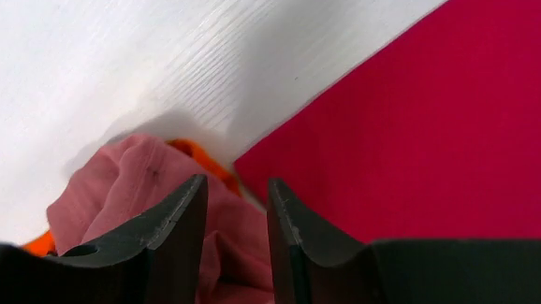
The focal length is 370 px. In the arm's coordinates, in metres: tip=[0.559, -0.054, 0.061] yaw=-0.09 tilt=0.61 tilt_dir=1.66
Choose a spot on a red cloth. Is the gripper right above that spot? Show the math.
Red cloth: pixel (429, 143)
Where the gripper would land: (247, 158)
Error right in the image ≈ 0.084 m
Error up in the image ≈ 0.012 m
Image right, in the arm's axes = (cos(yaw), sin(yaw)) = (cos(-0.09), sin(-0.09)) = (0.996, -0.090)
Image up, in the arm's axes = (-sin(yaw), cos(yaw)) = (0.090, 0.996)
Move = error right × image right + error up × image up = 0.084 × (0.996, -0.090) + 0.012 × (0.090, 0.996) = (0.085, 0.004) m
New position = tip + move = (0.559, -0.054) + (0.085, 0.004) = (0.644, -0.050) m
Length of the move = √(0.085² + 0.004²) = 0.085 m
Lined up (within 0.02 m)? 0.085 ≥ 0.02, so no
